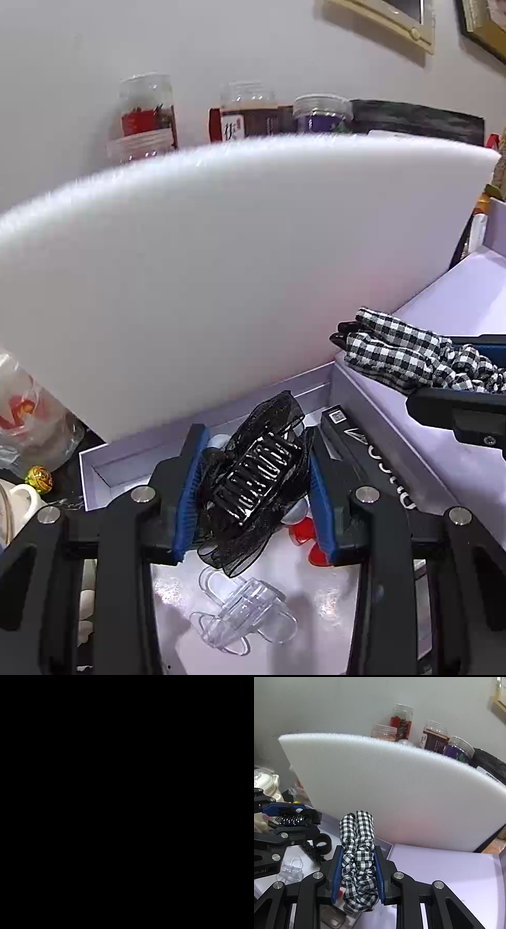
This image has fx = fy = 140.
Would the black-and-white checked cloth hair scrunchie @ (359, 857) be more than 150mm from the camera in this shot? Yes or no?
no

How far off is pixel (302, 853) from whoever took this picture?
236mm from the camera.

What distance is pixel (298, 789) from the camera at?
The depth is 317mm.

